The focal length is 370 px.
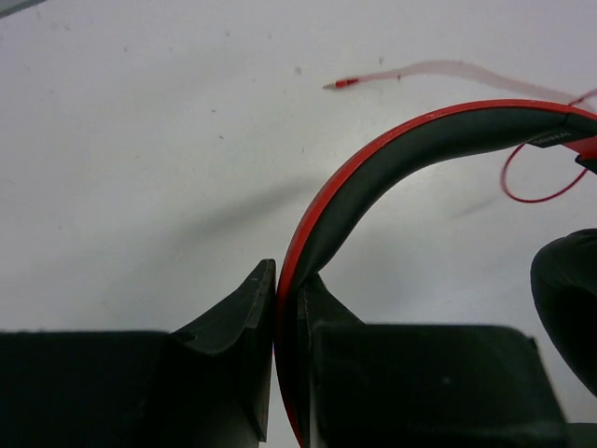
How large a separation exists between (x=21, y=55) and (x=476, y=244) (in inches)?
20.34

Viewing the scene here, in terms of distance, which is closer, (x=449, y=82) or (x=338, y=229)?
(x=338, y=229)

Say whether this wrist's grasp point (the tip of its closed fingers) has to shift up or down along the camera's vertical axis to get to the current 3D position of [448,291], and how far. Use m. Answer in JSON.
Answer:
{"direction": "down", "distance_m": 0.058}

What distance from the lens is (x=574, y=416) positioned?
424 mm

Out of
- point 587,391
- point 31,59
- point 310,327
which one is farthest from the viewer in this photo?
point 587,391

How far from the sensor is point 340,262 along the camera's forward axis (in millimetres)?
395

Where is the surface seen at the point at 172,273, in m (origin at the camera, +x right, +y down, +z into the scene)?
(-0.135, 0.053, 0.390)

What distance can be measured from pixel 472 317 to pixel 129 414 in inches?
17.25

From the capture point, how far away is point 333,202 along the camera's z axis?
0.389 feet

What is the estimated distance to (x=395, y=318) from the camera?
40.2 cm

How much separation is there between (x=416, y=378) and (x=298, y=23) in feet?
1.347

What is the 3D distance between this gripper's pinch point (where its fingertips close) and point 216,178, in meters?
0.256

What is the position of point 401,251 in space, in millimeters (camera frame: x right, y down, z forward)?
(113, 30, 396)

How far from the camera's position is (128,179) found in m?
0.381

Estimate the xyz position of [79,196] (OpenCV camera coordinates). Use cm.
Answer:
(-23.0, -2.9, 38.0)

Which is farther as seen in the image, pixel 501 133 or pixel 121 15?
pixel 121 15

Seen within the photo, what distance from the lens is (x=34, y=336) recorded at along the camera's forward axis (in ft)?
0.112

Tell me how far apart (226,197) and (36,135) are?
0.205 m

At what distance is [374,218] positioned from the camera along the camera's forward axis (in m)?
0.393

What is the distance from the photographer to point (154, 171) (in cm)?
38.1

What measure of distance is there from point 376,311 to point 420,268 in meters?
0.067

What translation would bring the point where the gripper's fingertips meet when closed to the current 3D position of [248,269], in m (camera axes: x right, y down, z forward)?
(-0.048, 0.032, 0.243)

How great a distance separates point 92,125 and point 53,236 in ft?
0.409

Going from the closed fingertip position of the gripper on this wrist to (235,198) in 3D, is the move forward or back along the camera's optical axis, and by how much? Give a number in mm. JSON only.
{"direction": "forward", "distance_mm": 237}

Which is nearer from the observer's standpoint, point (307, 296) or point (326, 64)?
point (307, 296)

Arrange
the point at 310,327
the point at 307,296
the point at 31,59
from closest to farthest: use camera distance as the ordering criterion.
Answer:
the point at 310,327
the point at 307,296
the point at 31,59

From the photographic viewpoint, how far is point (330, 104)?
1.257 ft
